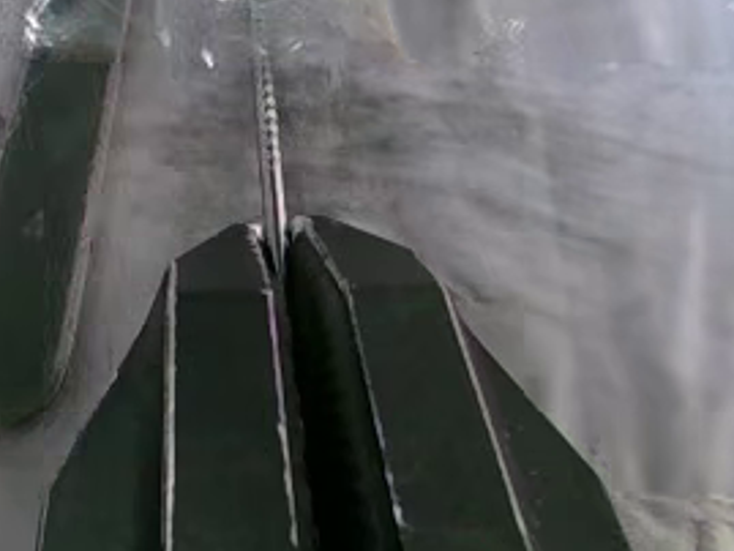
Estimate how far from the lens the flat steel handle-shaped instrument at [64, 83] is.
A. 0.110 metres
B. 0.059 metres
A
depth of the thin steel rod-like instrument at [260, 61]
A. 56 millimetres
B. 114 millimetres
B
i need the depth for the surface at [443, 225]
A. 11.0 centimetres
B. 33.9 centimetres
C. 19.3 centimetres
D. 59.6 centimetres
A
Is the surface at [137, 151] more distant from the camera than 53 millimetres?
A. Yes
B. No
A
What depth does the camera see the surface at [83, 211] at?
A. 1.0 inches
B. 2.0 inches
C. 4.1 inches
C
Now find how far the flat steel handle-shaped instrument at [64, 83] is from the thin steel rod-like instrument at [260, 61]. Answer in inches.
0.8 inches
